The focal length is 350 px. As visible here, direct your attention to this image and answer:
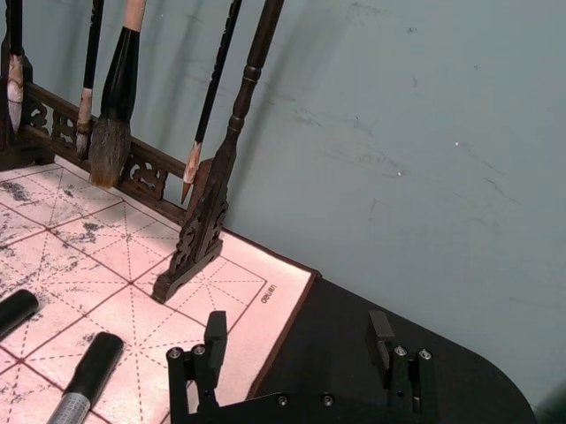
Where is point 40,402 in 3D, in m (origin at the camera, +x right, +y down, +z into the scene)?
(-0.145, 0.115, 0.208)

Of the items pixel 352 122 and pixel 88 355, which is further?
pixel 352 122

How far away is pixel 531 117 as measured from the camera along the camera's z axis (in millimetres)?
325

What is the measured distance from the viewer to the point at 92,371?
21.7 centimetres

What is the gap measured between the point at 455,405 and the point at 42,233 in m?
0.413

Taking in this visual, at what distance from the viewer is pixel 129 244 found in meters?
0.354

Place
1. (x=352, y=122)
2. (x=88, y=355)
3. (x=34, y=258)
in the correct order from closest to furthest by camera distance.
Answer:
(x=88, y=355) → (x=34, y=258) → (x=352, y=122)

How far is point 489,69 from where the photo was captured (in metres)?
0.321

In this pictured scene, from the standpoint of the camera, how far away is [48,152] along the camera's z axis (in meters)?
0.418

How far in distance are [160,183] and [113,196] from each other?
12.8 cm

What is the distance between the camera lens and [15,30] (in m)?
0.310

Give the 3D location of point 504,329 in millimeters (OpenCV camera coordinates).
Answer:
(260, 137, 401)

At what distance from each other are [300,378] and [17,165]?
0.384 m

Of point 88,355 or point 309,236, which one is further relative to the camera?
point 309,236

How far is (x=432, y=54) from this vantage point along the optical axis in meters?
0.330

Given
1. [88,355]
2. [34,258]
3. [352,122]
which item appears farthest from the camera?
[352,122]

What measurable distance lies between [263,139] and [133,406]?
0.288m

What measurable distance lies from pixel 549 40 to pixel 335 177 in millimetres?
226

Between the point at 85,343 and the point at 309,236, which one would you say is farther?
the point at 309,236

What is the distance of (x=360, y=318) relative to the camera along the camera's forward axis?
1.249ft

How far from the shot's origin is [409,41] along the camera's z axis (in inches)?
13.05

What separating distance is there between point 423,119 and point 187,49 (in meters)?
0.269

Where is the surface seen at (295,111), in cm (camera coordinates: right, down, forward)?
(1.6, -11.1, 38.4)
